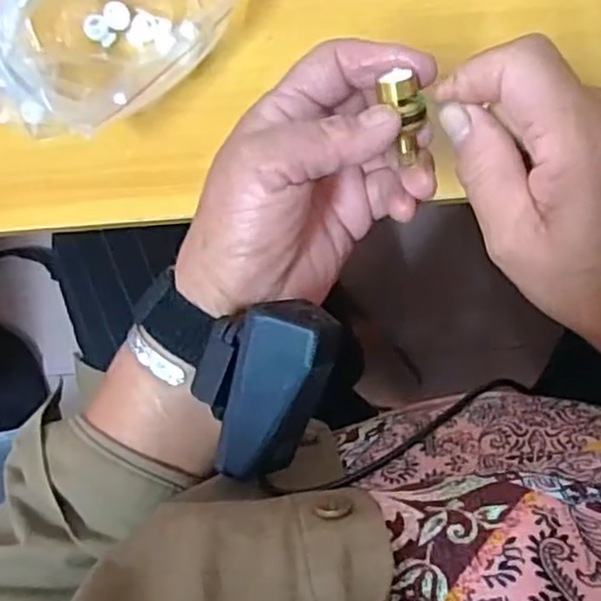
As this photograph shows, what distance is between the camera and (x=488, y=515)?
209 millimetres

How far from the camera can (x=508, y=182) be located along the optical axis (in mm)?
254

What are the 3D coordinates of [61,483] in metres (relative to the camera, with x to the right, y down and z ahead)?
(-0.096, 0.076, 0.288)

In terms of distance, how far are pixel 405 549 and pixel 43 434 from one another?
0.179 metres

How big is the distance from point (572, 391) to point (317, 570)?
0.347 m

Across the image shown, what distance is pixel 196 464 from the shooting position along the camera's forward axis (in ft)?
0.956

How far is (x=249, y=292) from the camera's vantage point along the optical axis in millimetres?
276

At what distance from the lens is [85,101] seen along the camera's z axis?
41.4 centimetres

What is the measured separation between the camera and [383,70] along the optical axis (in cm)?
28.5

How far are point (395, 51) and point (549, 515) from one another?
18.6cm

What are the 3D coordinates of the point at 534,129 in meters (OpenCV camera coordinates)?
(0.080, -0.058, 0.234)

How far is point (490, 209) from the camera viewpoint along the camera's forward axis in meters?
0.259

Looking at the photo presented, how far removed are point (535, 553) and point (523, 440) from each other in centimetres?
9.5

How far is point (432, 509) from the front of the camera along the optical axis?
21.7 cm

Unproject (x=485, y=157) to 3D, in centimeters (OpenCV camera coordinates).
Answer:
(7.0, -5.3, 25.9)

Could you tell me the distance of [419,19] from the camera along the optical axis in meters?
0.404

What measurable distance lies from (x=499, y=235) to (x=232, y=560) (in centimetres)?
14.9
